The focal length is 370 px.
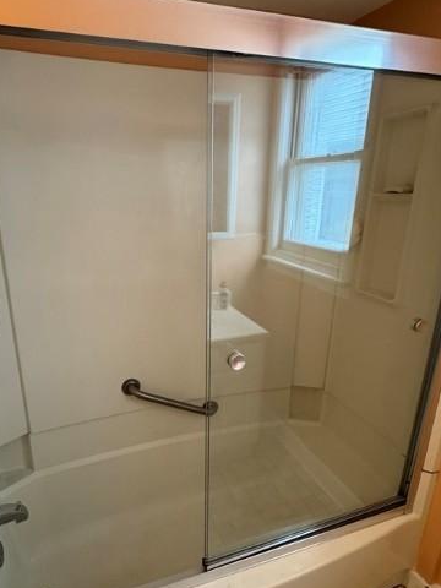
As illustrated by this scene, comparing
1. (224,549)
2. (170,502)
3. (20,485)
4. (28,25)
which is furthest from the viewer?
(170,502)

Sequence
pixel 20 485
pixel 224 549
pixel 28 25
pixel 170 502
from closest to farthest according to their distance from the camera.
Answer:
1. pixel 28 25
2. pixel 224 549
3. pixel 20 485
4. pixel 170 502

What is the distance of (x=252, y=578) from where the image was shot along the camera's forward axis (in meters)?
1.13

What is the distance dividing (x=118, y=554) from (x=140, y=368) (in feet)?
2.54

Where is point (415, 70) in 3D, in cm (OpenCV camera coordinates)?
(49, -57, 104)

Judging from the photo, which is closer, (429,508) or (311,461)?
(429,508)

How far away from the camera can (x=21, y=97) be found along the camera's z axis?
129 cm

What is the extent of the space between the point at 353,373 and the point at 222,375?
621 millimetres

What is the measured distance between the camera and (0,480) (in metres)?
1.35

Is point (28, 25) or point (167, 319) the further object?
point (167, 319)

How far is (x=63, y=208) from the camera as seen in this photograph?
141cm

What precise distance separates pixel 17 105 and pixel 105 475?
61.6 inches

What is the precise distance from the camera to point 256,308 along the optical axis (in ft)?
5.95

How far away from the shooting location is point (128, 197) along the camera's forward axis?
1.51 metres

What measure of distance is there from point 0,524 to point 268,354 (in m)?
1.29

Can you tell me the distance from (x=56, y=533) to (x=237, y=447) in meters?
0.86

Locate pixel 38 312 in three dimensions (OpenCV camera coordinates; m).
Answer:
(-0.74, 0.08, 1.45)

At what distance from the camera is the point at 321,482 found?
165 centimetres

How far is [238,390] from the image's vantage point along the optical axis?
1745 mm

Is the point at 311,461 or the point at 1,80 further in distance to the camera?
the point at 311,461

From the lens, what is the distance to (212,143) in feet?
5.06

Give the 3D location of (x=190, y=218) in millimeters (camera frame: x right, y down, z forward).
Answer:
(-138, -320, 1619)

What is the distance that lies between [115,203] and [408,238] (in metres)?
1.15
